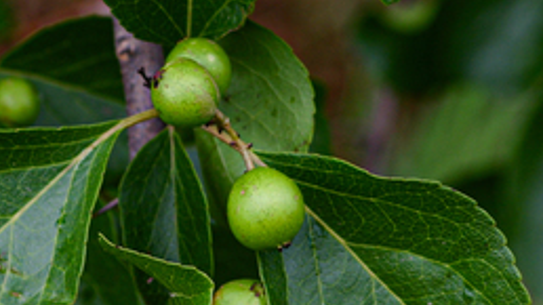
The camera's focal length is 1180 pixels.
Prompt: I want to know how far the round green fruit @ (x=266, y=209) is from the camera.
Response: approx. 22.3 cm

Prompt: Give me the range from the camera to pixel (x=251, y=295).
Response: approx. 23.7 cm

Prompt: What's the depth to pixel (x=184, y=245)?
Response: approx. 24.9 cm

